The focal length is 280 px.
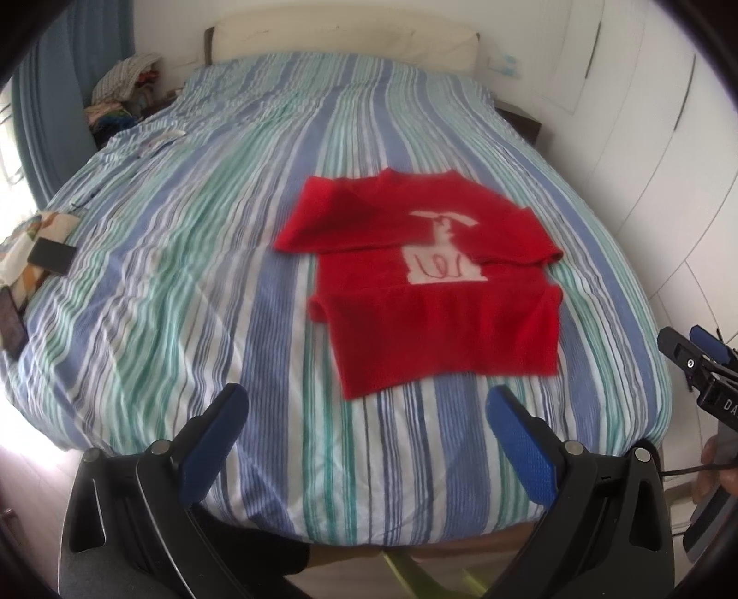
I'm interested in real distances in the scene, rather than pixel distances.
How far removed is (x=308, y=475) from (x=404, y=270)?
0.276 m

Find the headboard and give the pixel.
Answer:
(341,41)

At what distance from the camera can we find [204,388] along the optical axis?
260mm

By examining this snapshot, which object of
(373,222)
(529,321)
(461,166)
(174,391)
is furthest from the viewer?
(461,166)

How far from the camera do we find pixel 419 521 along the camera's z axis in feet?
0.698

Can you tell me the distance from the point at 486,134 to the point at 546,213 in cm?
48.2

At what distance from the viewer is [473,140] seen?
0.725 metres

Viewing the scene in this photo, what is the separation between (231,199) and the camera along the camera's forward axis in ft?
1.483

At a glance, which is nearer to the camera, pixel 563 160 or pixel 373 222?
pixel 373 222

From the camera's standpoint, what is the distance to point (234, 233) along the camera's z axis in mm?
402

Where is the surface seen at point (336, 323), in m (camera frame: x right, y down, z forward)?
(-0.029, 0.018, 0.292)

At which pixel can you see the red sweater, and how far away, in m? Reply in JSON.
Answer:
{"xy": [428, 281], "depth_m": 0.369}

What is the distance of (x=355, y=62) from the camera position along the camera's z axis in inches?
43.54

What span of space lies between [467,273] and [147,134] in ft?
4.047

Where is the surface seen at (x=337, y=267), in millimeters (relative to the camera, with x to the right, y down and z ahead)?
(-34, -50, 374)

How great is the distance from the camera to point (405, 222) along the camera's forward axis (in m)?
0.441

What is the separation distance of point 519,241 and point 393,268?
0.247 m

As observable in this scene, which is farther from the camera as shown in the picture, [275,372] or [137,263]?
[137,263]

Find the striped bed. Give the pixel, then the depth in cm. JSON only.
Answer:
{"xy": [193, 257], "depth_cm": 36.5}

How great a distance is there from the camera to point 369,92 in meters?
1.024
